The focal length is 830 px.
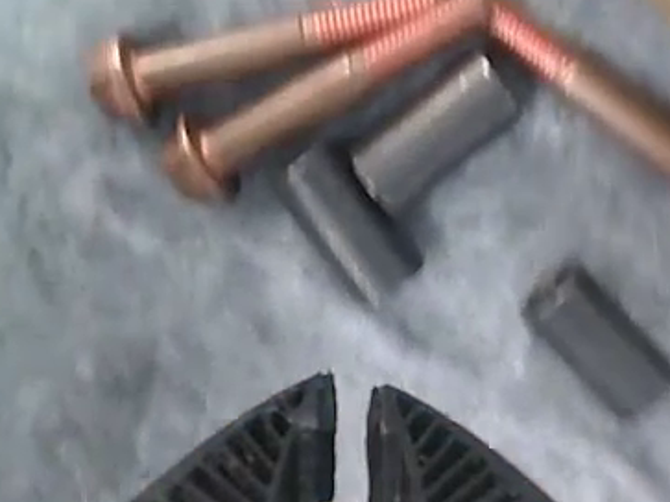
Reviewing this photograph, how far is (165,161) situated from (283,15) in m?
0.041

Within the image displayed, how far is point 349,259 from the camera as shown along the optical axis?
182 millimetres

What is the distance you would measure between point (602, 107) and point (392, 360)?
0.073 meters

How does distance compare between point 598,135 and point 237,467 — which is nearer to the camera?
point 237,467

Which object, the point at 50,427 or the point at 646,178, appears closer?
the point at 646,178

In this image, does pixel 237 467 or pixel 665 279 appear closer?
pixel 237 467

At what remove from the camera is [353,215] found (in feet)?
0.582

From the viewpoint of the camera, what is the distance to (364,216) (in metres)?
0.177

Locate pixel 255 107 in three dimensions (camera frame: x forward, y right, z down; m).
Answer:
(0.180, -0.017, -0.030)

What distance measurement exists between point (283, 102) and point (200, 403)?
73 mm

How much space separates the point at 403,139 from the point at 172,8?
5.9cm

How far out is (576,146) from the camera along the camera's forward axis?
0.594ft

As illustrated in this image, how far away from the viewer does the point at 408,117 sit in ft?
0.584

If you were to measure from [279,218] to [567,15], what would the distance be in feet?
0.256

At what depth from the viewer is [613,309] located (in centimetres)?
17.8

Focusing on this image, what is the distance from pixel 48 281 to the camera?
20.0 cm

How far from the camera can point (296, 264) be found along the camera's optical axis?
0.633ft

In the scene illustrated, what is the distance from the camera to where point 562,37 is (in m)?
0.177

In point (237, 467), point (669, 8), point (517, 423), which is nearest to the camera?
point (237, 467)

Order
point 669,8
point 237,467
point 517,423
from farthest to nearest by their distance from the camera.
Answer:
1. point 517,423
2. point 669,8
3. point 237,467

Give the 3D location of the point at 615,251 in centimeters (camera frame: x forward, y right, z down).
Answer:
(18.1, 6.3, 0.0)

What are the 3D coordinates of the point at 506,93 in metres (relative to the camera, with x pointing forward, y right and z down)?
(0.173, 0.036, -0.033)

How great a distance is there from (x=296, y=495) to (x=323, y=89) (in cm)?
9.1
